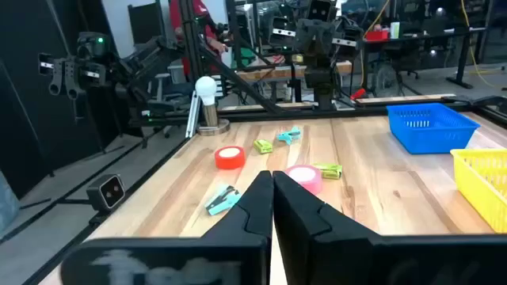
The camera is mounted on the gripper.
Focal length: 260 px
Express the red tape roll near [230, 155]'s location in a fingertip-centered frame whose axes match the camera (x right, y down, z forward). Units: m.
-0.055, 0.008, 0.414

